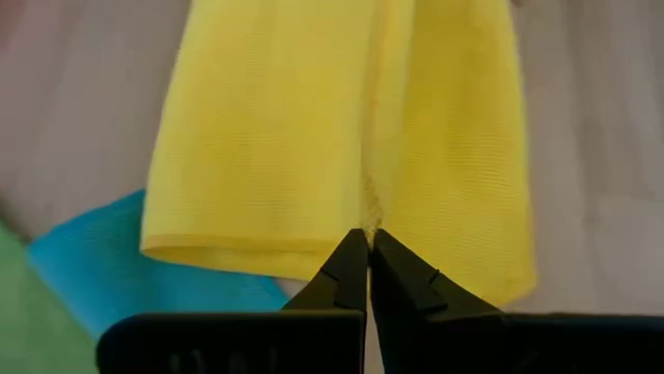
Depth-wise, the surface at 17,190 or the surface at 387,235: which comes first?
[a] the surface at 17,190 [b] the surface at 387,235
=> [b]
Calculate the distance from the surface at 568,57 to the surface at 162,76.
[a] 98 inches [b] 21 inches [c] 10 inches [d] 46 inches
=> [c]
Calculate the distance from the surface at 128,252 to the surface at 629,123.
[a] 6 inches [b] 11 inches
=> [b]
Need the farther of the surface at 128,252 and the surface at 162,76 from the camera.
[a] the surface at 128,252 [b] the surface at 162,76
=> [b]
